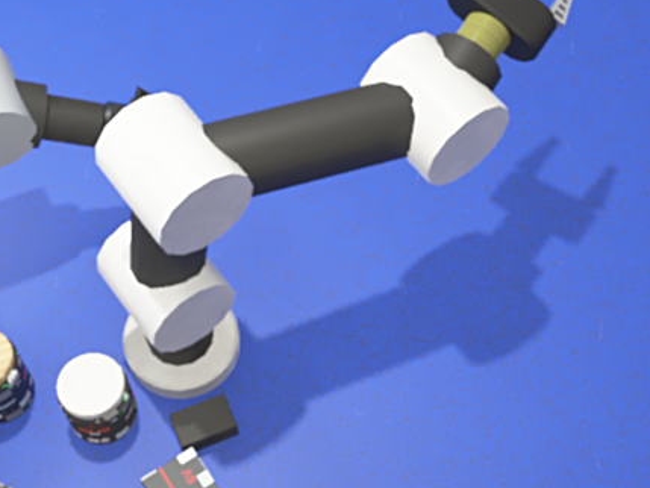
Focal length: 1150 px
Camera-to-spot at [238, 161] range? (in meters) About 1.10m
Would you say the spot at [437, 370] is behind the spot at [541, 14], depth-wise, from the camera's view? Answer yes or no. Yes
need distance the spot at [437, 370] to the spot at [541, 14]
(in meters) About 0.45m
Measure the straight-line distance from the spot at [105, 438] to the spot at [467, 399]. (in meters) About 0.44m
i need the depth for the spot at [238, 203]
(in meters) About 1.13m
The spot at [467, 399] or the spot at [67, 90], farther from camera? The spot at [67, 90]
